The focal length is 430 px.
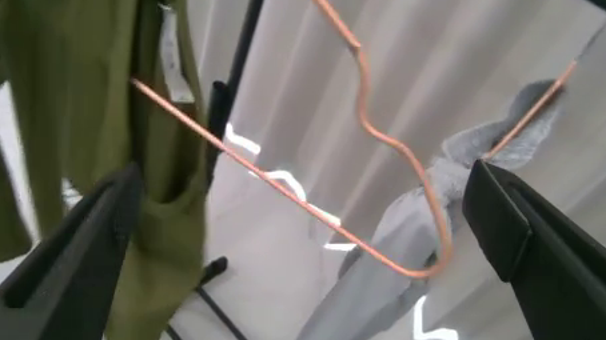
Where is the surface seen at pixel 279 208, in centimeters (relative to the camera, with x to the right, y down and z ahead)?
(-9.4, 14.6, 162.3)

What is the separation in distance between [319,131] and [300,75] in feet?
0.68

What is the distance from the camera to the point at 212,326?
1.21 metres

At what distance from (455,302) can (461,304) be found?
0.02 m

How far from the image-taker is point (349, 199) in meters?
1.52

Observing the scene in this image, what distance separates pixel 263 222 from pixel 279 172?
23.5 cm

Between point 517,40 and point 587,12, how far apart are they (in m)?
0.14

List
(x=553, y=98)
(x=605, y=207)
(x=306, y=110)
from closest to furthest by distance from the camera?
(x=553, y=98) < (x=605, y=207) < (x=306, y=110)

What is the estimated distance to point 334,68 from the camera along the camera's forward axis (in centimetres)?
137.0

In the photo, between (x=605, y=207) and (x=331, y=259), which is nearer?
(x=605, y=207)

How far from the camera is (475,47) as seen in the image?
1.05 m

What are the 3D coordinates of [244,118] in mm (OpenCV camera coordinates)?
(-234, -204, 1689)

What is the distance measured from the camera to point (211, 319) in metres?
1.23

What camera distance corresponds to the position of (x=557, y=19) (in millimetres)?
930

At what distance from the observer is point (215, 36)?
5.268ft

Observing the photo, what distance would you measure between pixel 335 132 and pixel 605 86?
73.7 cm

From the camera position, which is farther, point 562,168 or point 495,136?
point 562,168

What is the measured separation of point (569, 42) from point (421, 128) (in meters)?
0.40

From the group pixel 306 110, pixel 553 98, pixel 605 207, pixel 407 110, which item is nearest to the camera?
pixel 553 98

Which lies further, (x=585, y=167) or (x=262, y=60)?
(x=262, y=60)

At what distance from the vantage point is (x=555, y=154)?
3.432ft

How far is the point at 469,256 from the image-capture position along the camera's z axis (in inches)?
51.21

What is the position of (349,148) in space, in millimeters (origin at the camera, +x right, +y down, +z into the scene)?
(145, -69, 1429)
